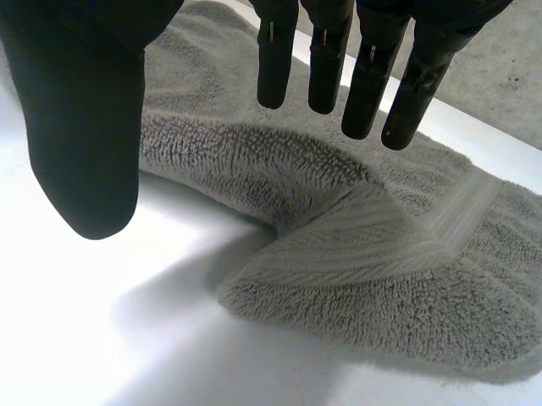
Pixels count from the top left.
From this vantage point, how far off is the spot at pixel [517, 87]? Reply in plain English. The scene depth at the spot at pixel [517, 87] is 535 mm.
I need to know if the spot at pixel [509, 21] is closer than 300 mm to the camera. no
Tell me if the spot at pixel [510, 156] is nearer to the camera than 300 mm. no
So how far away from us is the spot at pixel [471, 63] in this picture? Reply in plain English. The camera is separated from the spot at pixel [471, 63] by 564 mm.
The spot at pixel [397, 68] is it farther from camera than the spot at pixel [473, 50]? yes
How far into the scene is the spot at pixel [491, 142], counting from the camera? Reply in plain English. Along the camera's viewing axis, the spot at pixel [491, 142] is 514 mm out.
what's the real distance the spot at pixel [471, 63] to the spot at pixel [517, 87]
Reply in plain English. The spot at pixel [471, 63] and the spot at pixel [517, 87] sit about 83 mm from each other.
